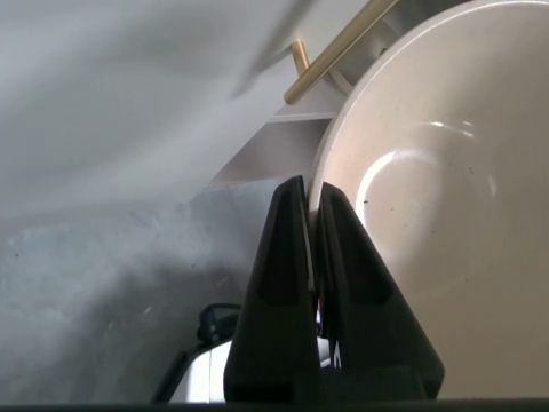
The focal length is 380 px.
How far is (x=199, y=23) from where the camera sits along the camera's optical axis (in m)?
0.191

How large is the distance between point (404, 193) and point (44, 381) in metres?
0.693

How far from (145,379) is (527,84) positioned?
0.730 m

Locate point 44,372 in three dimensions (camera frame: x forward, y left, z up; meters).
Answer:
(0.614, 0.381, -0.275)

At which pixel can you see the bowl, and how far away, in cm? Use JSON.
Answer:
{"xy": [490, 206], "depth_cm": 16.3}

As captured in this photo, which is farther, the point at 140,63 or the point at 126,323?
the point at 126,323

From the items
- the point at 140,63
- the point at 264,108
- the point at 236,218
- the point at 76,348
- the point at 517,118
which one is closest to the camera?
the point at 517,118

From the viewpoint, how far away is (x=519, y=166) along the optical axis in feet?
0.514

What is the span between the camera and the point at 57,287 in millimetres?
647

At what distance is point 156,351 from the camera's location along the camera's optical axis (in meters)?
0.694

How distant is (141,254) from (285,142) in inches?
13.96

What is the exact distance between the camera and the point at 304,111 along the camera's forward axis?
456 mm

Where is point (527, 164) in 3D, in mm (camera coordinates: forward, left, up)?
(155, -108, 18)

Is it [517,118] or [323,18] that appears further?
[323,18]

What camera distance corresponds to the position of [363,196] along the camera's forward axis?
6.20 inches

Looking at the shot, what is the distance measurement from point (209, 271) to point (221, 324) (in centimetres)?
21.8

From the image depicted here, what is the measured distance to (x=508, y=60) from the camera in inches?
5.12

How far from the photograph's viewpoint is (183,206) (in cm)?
77.3
